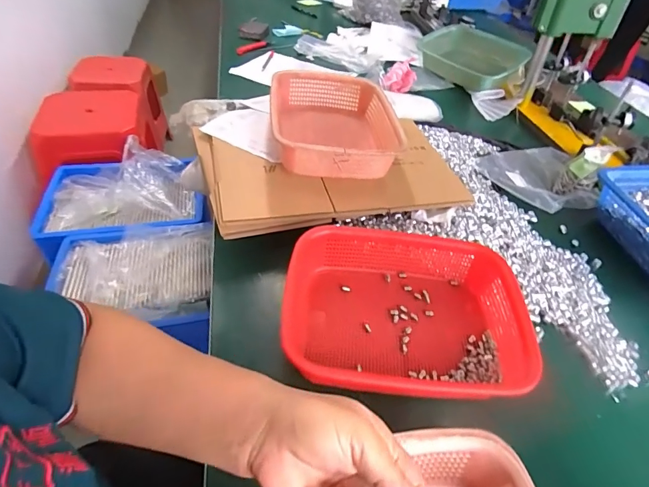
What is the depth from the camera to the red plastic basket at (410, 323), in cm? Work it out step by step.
Edge pixels: (280, 312), (539, 342)
True size across the line of sight ≈ 32.7 cm
Size in the image = √((539 − 280)² + (342 − 312)²) = 261 px
Focal length ≈ 400 px
Depth = focal length × true size / size in the image = 400 × 32.7 / 261 = 50.1 cm
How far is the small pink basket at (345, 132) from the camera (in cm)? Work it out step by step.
Edge pixels: (271, 130), (403, 131)
True size across the line of sight ≈ 24.1 cm
Size in the image = √((403 − 271)² + (131 − 130)²) = 132 px
Depth = focal length × true size / size in the image = 400 × 24.1 / 132 = 73.0 cm
